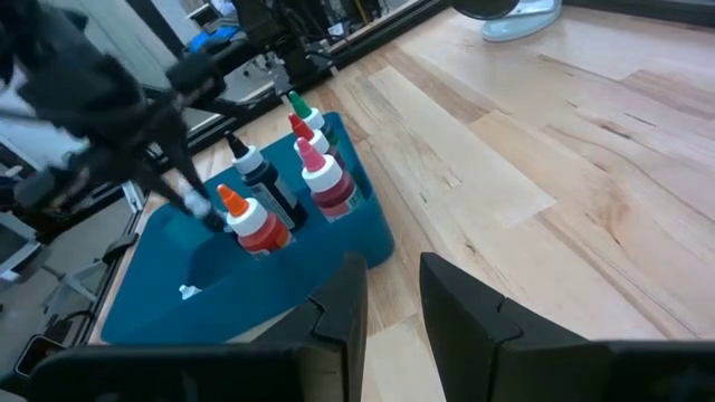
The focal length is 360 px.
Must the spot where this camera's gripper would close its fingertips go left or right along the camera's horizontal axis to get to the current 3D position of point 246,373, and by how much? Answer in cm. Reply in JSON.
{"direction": "left", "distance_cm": 2.2}

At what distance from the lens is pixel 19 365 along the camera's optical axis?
0.343 m

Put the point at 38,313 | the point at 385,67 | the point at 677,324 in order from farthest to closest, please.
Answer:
1. the point at 38,313
2. the point at 385,67
3. the point at 677,324

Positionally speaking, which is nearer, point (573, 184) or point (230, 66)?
point (573, 184)

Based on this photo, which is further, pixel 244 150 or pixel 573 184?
pixel 244 150

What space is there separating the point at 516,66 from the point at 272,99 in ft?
1.456

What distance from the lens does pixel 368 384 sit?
0.237m

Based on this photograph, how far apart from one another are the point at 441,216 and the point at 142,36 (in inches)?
184.16

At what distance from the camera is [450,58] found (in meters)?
0.522

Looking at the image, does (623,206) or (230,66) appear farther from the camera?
(230,66)

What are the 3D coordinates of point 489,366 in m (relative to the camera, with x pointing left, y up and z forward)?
(-0.022, -0.028, 0.062)

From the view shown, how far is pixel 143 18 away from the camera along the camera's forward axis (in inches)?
148.99

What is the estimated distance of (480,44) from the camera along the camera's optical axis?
0.511m

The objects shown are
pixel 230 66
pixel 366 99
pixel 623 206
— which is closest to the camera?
pixel 623 206

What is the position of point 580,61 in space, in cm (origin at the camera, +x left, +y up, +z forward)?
(-23.5, 15.1, 38.2)

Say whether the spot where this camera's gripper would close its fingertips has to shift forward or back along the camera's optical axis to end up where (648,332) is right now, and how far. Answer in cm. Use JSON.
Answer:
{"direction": "forward", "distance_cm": 8.1}

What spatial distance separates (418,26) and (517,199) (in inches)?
19.95

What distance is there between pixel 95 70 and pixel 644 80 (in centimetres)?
44.4

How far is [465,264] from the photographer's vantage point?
0.269 meters

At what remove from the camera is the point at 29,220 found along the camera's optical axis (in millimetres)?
712

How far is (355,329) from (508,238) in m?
0.227

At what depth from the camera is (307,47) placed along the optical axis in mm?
688

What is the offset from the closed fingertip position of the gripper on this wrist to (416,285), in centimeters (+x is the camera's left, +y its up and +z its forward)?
(-3.3, -4.3, 16.6)

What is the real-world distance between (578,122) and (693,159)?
9.1cm

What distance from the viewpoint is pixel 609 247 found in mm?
231

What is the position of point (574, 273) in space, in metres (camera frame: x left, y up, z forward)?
(-0.137, -0.044, 0.229)

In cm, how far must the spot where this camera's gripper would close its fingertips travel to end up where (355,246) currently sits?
15.9
